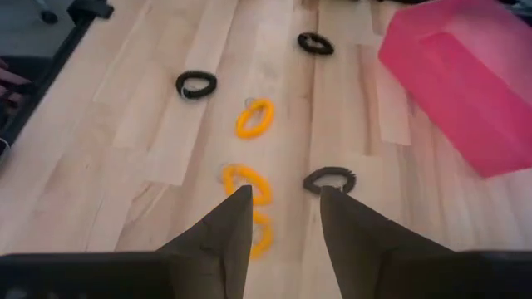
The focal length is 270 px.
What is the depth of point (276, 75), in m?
0.382
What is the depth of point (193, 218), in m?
0.283
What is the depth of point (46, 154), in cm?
29.8
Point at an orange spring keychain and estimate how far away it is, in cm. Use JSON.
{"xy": [261, 104], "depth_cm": 35.5}
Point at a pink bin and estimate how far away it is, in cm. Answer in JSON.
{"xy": [455, 53], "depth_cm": 44.6}
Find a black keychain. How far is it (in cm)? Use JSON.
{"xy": [191, 95], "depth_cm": 34.5}
